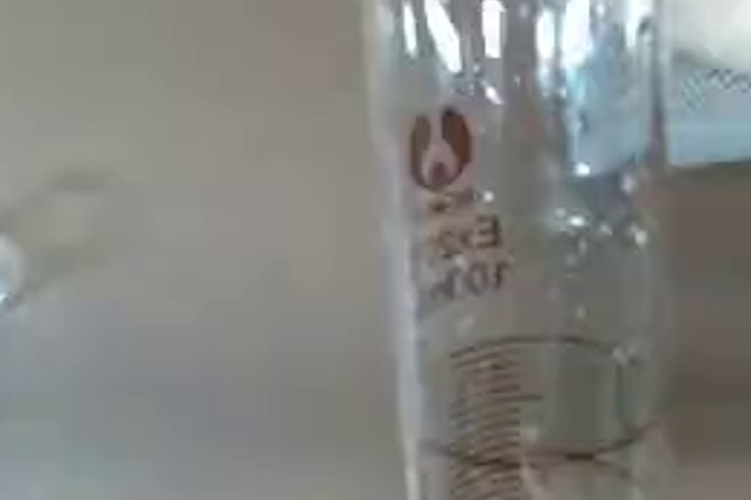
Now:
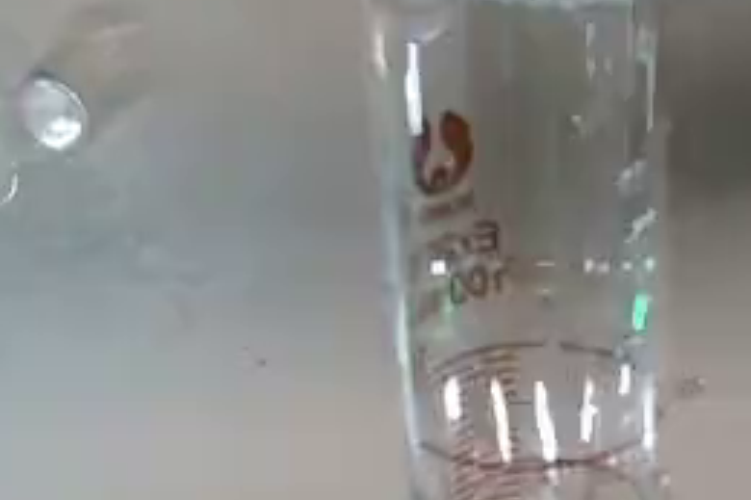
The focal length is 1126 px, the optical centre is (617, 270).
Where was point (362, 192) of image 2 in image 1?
[293, 404]
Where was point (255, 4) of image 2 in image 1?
[241, 199]
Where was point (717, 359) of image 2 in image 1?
out of view
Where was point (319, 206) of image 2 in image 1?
[243, 412]
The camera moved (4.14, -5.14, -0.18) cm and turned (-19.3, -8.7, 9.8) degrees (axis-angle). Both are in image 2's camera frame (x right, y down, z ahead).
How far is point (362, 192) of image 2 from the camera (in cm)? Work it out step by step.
In image 1: (293, 404)
Lens distortion: small
With the camera's turn undone = (293, 404) rotated by (19.3, 8.7, -9.8) degrees = (465, 61)
Parallax in y = 61 - 192 = -131 px
Pixels from centre = 61 - 270 = -209 px
Depth = (focal length * move down - pixels from centre * move ahead) / parallax = (1126 * (-5.14) - (-209) * (-0.18)) / (-131) = (-5787.64 - 37.62) / (-131) = -5825.26 / (-131) = 44.5 cm
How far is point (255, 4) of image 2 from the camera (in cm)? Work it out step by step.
In image 1: (241, 199)
Lens distortion: small
With the camera's turn undone = (241, 199) rotated by (19.3, 8.7, -9.8) degrees = (364, -138)
Parallax in y = -138 - 4 = -142 px
Pixels from centre = -138 - 270 = -408 px
Depth = (focal length * move down - pixels from centre * move ahead) / parallax = (1126 * (-5.14) - (-408) * (-0.18)) / (-142) = (-5787.64 - 73.44) / (-142) = -5861.08 / (-142) = 41.3 cm
